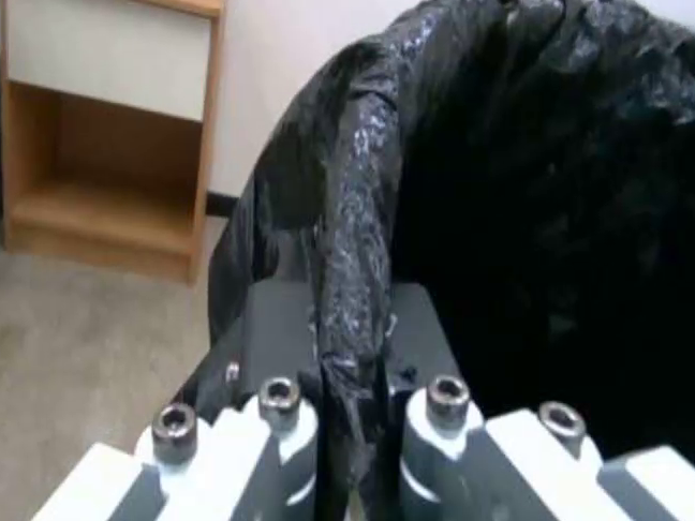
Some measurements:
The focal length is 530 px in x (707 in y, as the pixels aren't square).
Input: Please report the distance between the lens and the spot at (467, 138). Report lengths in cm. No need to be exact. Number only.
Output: 18
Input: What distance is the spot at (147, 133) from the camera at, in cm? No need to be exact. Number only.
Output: 129
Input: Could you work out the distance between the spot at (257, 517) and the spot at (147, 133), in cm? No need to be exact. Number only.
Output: 134
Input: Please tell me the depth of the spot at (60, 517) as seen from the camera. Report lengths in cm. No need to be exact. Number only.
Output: 6
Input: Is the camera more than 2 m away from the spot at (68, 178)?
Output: No.
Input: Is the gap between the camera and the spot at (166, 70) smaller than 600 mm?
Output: No.
